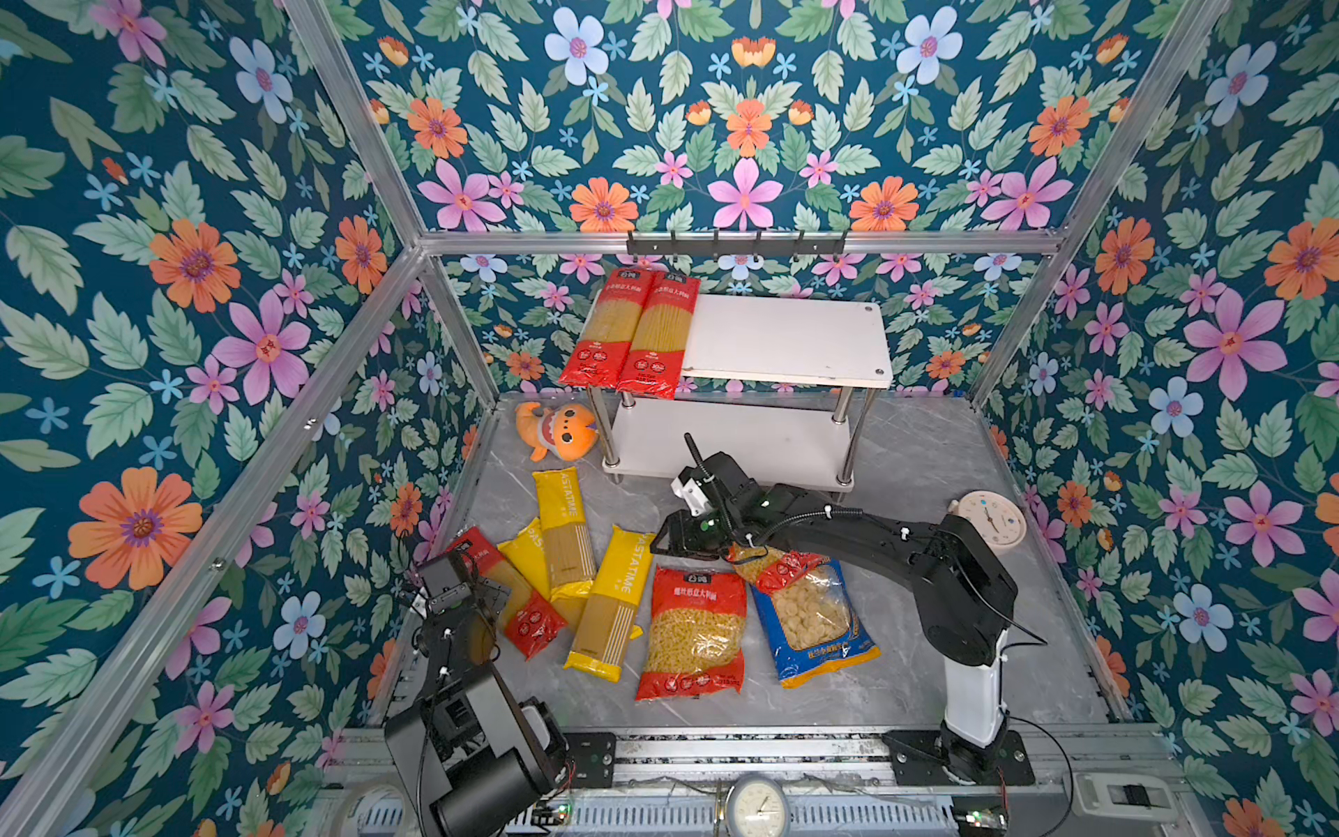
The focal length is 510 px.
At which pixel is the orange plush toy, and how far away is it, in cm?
(570, 431), 105.2 cm
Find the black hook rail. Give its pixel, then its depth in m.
(672, 246), 0.939 m
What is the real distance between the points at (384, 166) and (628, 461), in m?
0.65
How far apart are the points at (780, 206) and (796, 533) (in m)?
0.60
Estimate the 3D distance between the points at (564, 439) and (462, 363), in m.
0.33
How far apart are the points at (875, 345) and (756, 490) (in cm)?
31.8
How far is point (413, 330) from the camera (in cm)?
98.1
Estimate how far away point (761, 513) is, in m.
0.66
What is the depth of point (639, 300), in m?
0.87
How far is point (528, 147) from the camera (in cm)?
83.0
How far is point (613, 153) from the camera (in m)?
0.84
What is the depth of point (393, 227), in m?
0.91
